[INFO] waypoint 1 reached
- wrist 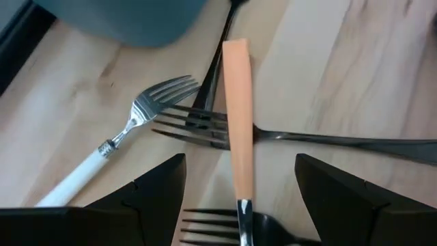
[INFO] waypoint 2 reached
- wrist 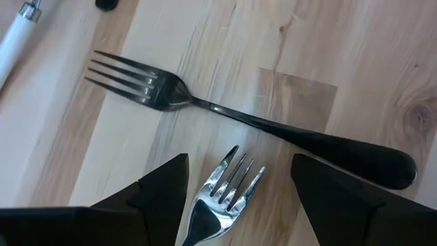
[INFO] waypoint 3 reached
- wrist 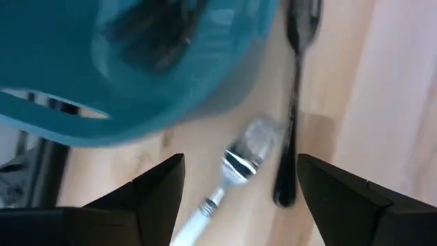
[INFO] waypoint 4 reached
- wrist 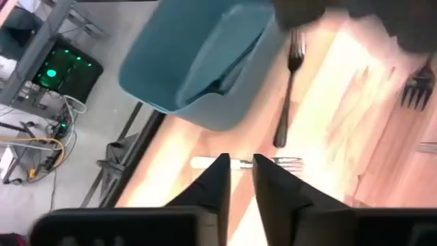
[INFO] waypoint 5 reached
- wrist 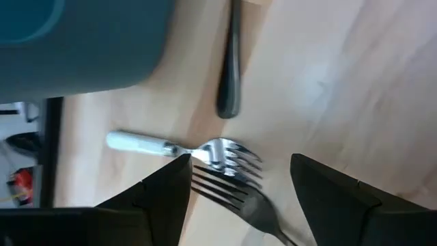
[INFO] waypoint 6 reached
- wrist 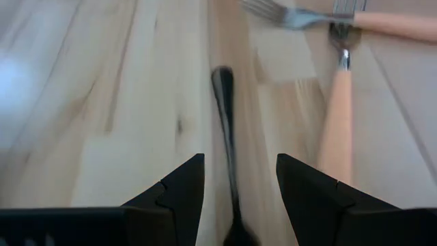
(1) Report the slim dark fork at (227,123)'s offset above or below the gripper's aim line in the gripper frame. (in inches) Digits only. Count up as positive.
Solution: 0.2
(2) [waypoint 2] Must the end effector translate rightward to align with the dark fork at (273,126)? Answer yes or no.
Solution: yes
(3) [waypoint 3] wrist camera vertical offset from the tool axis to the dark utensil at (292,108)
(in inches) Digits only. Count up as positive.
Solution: 0.5
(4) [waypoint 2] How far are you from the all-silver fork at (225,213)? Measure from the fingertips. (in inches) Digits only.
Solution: 1.0
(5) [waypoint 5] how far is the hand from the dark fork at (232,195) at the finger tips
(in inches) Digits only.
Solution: 1.9
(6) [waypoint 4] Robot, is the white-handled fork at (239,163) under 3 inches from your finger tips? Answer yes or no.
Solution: no
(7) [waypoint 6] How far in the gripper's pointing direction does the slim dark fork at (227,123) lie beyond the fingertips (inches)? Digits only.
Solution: 1.7
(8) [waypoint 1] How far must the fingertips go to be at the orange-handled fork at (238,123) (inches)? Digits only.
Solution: 1.6
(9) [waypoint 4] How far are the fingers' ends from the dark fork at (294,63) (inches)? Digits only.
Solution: 10.4
